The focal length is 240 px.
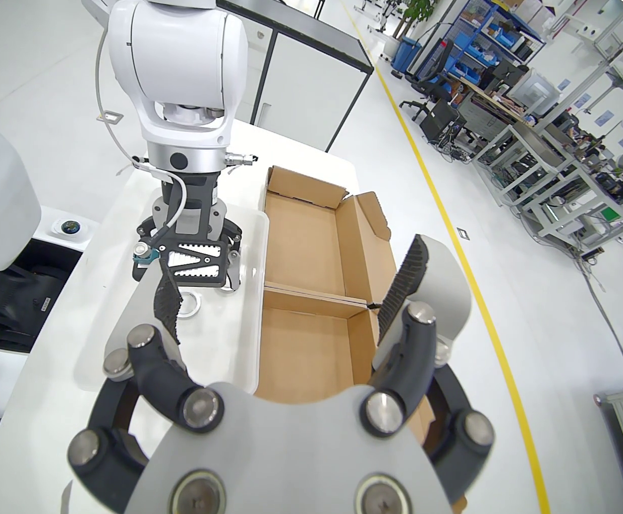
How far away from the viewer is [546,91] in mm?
3177

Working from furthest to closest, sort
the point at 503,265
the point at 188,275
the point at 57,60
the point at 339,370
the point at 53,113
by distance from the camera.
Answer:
the point at 503,265 > the point at 57,60 > the point at 53,113 > the point at 339,370 > the point at 188,275

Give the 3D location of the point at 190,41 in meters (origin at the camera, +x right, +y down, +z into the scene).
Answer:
(-0.090, -0.161, 0.161)

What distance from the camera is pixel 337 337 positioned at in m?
0.485

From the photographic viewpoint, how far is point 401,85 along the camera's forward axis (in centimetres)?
450.3

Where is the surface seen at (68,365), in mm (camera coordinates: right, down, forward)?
(-318, 143, 290)

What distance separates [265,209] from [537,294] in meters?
2.907

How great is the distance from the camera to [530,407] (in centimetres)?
156.0

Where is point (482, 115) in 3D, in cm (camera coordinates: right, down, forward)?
(247.7, -205.3, 344.6)

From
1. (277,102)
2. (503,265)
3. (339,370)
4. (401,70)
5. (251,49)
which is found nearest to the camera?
(339,370)

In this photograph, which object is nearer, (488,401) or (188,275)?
(188,275)

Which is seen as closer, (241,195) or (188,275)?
(188,275)

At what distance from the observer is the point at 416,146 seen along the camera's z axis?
10.158 ft

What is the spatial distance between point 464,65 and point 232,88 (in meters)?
6.191

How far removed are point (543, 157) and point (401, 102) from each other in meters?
2.132

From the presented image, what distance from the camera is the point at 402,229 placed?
1999mm

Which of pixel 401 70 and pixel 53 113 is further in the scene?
pixel 401 70

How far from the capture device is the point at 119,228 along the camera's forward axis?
40.6 centimetres

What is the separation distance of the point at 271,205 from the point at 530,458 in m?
2.012

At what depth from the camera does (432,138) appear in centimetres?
331.4

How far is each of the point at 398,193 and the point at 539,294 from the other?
1.689 m

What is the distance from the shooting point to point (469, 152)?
12.339 ft

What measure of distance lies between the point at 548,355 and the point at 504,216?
69.01 inches
